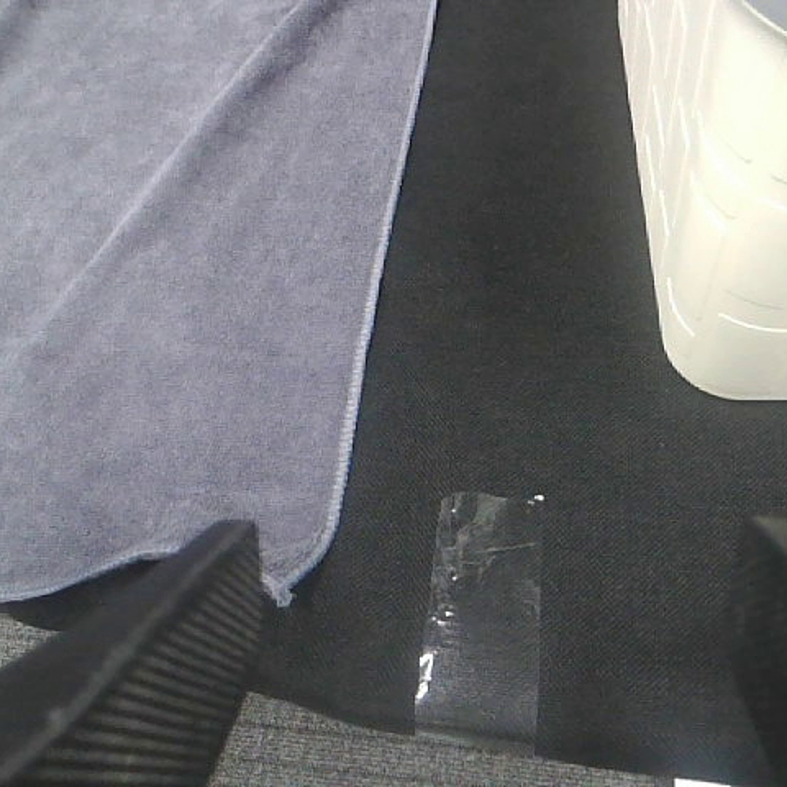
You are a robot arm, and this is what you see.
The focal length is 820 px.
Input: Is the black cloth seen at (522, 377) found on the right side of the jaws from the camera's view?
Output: Yep.
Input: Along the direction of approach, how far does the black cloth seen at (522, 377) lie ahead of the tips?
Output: About 0.250 meters.
